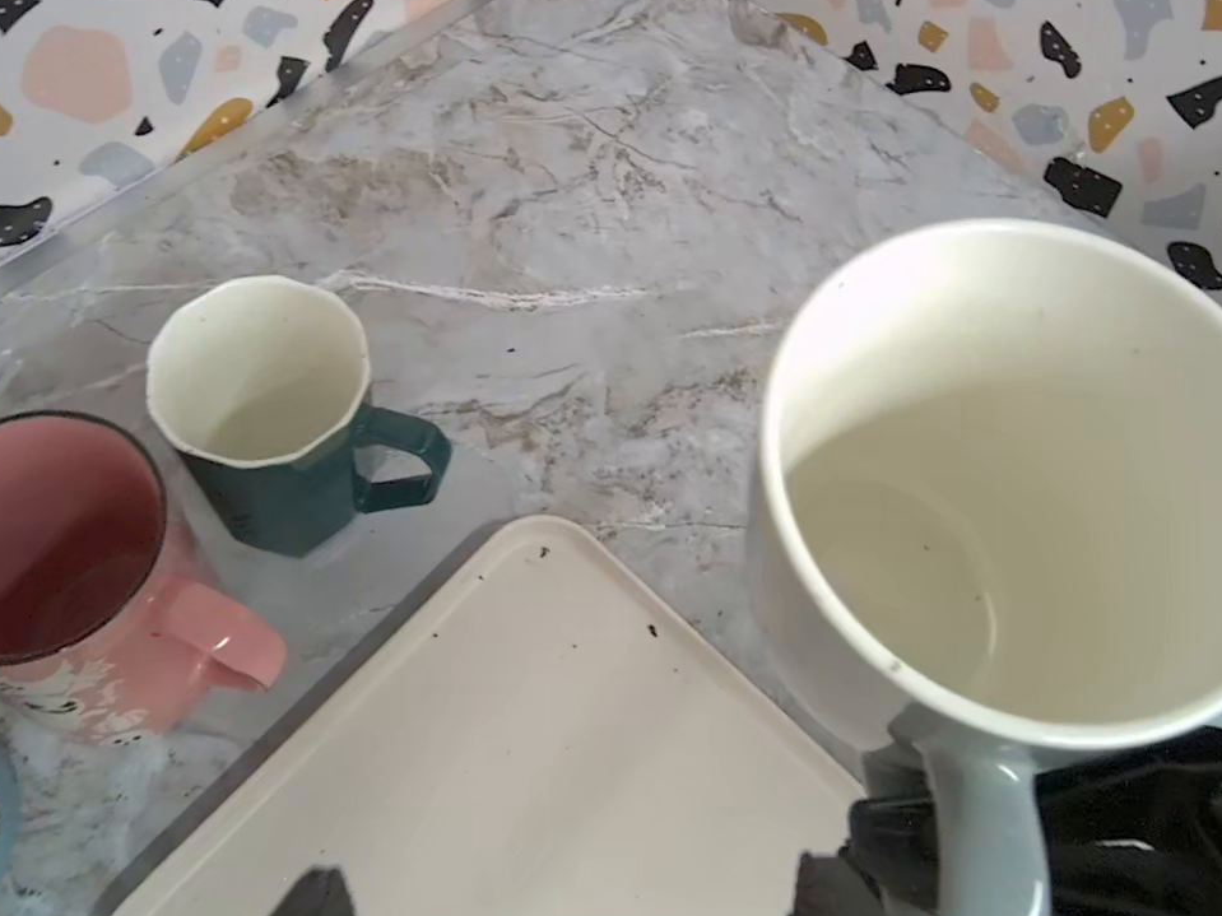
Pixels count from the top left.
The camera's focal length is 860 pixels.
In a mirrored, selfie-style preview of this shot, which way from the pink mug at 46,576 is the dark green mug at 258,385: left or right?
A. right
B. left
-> B
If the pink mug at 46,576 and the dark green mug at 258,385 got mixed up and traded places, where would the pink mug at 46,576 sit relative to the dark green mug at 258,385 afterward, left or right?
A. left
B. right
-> B
